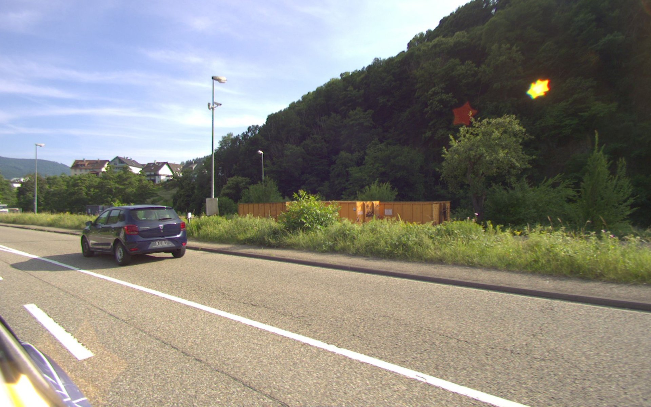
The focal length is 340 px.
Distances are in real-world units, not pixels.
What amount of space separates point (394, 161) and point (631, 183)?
5996 centimetres

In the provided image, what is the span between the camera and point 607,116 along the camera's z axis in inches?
2810

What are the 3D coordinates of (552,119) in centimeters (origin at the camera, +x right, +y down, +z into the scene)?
(4888, -1696, 7114)

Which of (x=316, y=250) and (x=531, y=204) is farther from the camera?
(x=531, y=204)

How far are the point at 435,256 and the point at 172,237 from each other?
6.10 m

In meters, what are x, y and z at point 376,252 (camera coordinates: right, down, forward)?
(1.43, 1.23, 8.65)

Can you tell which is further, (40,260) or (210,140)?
(210,140)

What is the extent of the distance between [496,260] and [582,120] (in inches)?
3294

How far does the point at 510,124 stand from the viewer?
23.2m

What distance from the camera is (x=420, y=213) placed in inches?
868

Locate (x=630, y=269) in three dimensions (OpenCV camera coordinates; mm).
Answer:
(5128, 1081, 5600)

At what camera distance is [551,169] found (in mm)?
72601

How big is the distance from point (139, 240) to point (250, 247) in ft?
12.6

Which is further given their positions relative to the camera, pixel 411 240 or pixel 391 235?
pixel 391 235

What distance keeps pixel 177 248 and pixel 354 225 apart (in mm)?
4860

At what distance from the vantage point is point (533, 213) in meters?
22.0

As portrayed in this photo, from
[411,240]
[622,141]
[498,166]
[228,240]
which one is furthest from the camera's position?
[622,141]

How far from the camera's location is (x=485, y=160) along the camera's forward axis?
70.9 ft

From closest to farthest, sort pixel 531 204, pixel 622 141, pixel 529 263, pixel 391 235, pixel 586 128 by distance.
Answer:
pixel 529 263 → pixel 391 235 → pixel 531 204 → pixel 622 141 → pixel 586 128

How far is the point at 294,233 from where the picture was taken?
11.0 m

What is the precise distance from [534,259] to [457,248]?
5.03ft

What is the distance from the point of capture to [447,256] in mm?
7540

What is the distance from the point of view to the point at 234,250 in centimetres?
1044
